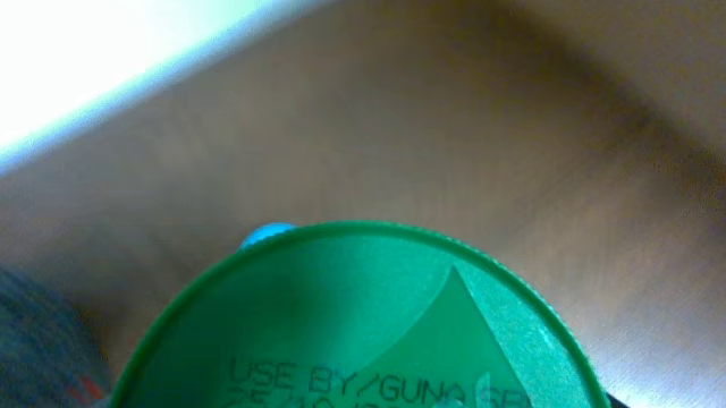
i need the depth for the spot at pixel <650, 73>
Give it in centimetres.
38.6 centimetres

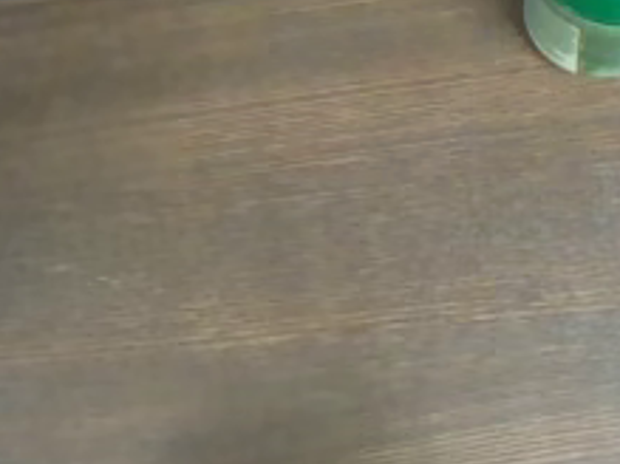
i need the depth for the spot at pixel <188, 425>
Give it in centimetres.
39.7 centimetres

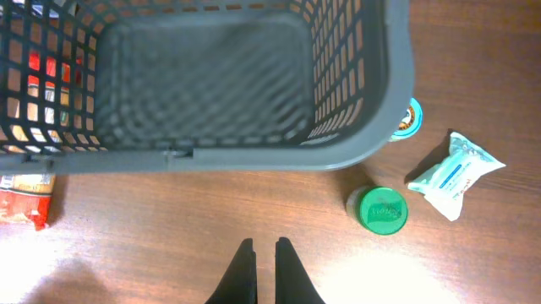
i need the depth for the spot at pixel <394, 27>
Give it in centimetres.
19.1 centimetres

